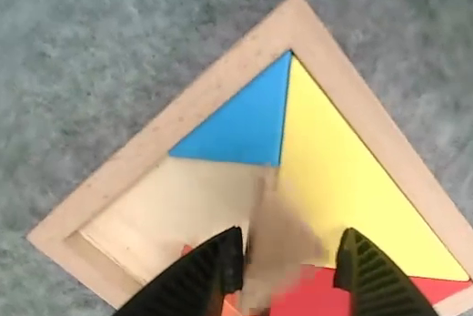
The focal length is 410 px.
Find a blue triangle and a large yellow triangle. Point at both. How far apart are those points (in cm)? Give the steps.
Blue triangle: at (244, 131), depth: about 11.9 cm
Large yellow triangle: at (332, 178), depth: about 12.5 cm
Difference in the image plane: about 3.0 cm
Depth difference = 12.5 - 11.9 = 0.6 cm
Straight-line distance = sqrt(difference in the image plane^2 + depth difference^2) = sqrt(3.0^2 + 0.6^2) = 3.1 cm
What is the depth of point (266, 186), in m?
0.129
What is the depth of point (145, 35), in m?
0.115
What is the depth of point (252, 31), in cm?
10.5
